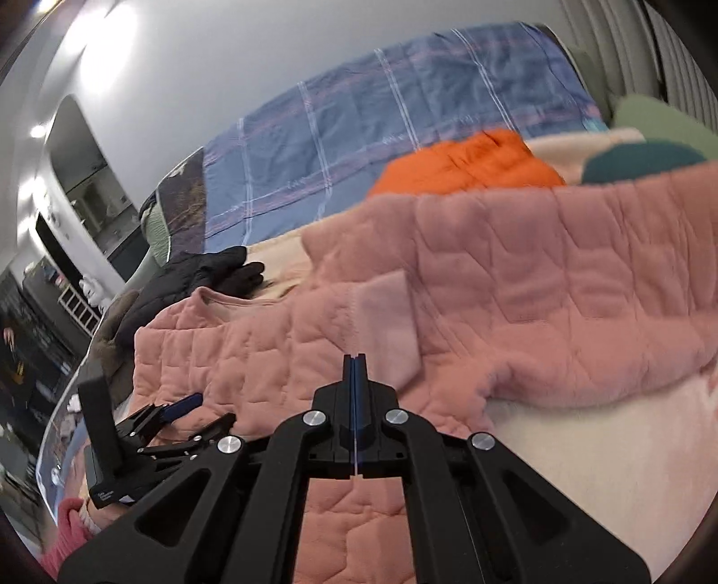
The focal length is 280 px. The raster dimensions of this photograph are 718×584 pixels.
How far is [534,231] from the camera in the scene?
0.492 ft

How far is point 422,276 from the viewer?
19.6 cm

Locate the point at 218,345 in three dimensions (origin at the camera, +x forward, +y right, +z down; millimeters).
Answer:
(297, -164, 62)

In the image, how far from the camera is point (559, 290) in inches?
5.68

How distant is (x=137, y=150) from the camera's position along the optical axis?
1.140 metres

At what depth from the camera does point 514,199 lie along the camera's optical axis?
6.08 inches

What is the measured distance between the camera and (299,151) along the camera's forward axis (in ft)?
2.883

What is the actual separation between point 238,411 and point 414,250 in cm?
21.5

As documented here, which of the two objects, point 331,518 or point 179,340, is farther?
point 179,340

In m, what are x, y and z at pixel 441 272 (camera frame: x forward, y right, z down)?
(0.187, 0.060, -0.014)

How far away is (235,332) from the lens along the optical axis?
0.281 m

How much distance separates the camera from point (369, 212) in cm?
22.1

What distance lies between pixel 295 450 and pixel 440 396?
0.107 meters

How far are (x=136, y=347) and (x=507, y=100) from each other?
43.98 inches

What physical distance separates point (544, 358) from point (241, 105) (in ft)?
4.400

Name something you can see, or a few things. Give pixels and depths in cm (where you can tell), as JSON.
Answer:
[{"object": "pink sleeve cuff", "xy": [67, 535]}, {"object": "garment", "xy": [516, 288], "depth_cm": 15.8}]

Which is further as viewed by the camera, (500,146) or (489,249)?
(500,146)

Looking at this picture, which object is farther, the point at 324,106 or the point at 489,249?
the point at 324,106
